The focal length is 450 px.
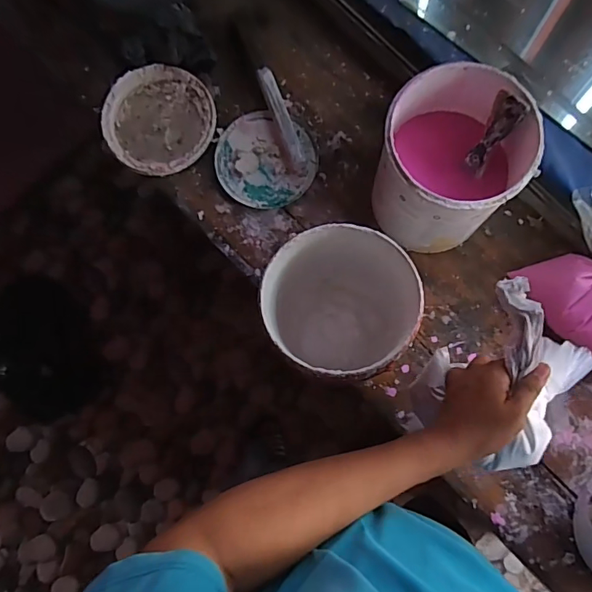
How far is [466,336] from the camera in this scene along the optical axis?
2.219ft

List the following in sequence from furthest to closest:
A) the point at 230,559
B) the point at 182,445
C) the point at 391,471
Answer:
the point at 182,445 → the point at 391,471 → the point at 230,559

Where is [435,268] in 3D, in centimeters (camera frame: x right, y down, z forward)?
(21.7, -4.1, 70.7)

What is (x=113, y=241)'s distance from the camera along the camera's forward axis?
1.520m

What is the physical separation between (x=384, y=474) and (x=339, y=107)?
0.600 m

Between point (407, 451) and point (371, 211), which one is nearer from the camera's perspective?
point (407, 451)

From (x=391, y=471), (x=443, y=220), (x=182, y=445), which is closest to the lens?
(x=391, y=471)

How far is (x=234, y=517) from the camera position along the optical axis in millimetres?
337

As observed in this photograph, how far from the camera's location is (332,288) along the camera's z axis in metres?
0.656

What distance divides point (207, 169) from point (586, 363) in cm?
61.0

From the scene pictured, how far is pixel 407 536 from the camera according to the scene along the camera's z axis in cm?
37.1

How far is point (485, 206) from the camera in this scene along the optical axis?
528 millimetres

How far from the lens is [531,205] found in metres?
0.715

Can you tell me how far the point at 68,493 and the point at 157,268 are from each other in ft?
2.577

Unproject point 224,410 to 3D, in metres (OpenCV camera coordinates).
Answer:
(-0.230, 0.373, 1.445)

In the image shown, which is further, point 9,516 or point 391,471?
point 9,516

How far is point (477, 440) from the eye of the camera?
39.2cm

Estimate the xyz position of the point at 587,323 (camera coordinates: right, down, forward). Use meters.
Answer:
(0.405, 0.040, 0.622)

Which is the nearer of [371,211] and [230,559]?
[230,559]

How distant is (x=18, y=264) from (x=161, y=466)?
2.707 feet

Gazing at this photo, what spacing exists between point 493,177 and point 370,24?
1.096ft

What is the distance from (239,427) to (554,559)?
0.993m

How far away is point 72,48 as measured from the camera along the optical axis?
31.69 inches
